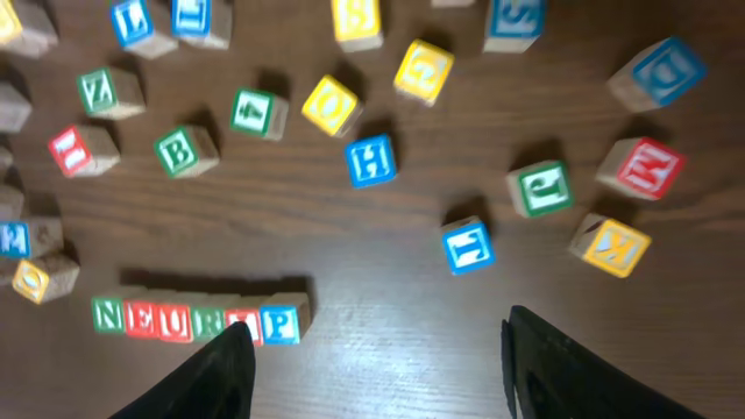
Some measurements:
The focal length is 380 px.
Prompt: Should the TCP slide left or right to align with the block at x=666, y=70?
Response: Right.

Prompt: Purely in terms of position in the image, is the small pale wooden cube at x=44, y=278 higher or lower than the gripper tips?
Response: Higher.

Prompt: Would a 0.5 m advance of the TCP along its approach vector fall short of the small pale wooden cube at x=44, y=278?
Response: Nope.

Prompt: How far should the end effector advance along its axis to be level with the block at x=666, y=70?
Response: Around 6.7 in.

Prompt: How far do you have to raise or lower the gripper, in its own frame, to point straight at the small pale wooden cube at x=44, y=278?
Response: Down by 4.6 in.

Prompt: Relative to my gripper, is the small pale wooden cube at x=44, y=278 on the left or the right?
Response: Left.

